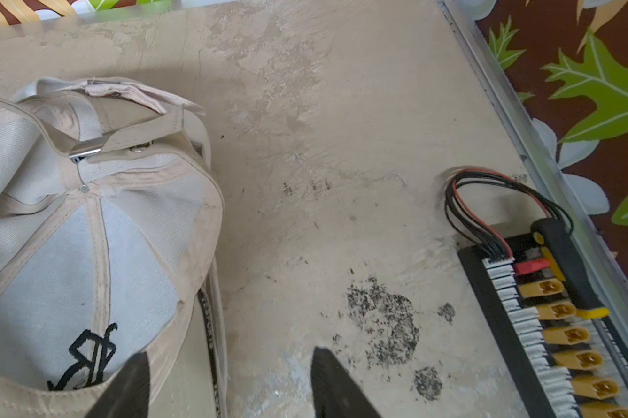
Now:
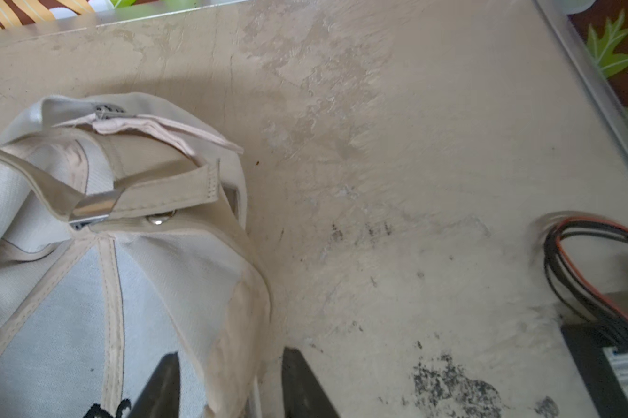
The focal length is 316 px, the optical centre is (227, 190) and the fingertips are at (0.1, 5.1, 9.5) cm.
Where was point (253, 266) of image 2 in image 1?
[212, 183]
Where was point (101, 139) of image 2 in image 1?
[92, 99]
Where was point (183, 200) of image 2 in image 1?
[158, 132]
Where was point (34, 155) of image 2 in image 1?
[38, 114]
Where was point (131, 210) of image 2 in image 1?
[117, 144]
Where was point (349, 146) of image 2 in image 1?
[297, 121]
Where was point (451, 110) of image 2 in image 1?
[378, 92]
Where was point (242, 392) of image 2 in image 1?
[203, 275]
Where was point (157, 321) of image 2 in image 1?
[138, 252]
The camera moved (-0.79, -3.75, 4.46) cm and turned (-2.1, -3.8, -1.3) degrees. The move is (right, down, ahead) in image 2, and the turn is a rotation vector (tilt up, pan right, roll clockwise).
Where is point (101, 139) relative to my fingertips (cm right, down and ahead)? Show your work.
Same point in image 1: (92, 99)
Lens distortion: small, but non-square pixels can throw off triangulation
Depth by eye ≈ 15.3 cm
Right of the camera ≈ -6.1 cm
Down from the camera ≈ -2.3 cm
From the fingertips = (right, down, depth) - fingertips = (-6.1, -2.3, 15.3) - (0.1, 5.1, 9.5) = (-6.2, -7.4, 5.8) cm
Would the fingertips close on that exact spot? no
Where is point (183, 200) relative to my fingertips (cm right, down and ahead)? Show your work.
Same point in image 1: (158, 132)
Lens distortion: small, but non-square pixels can throw off triangulation
Depth by eye ≈ 12.2 cm
Right of the camera = (x - centre x) × depth / focal length = (183 - 227) × 12.2 / 316 = -1.7 cm
Down from the camera = (y - centre y) × depth / focal length = (200 - 190) × 12.2 / 316 = 0.4 cm
From the fingertips = (right, down, depth) - fingertips = (-1.7, 0.4, 12.2) - (0.1, 5.1, 9.5) = (-1.8, -4.7, 2.7) cm
Would the fingertips close on that exact spot? no
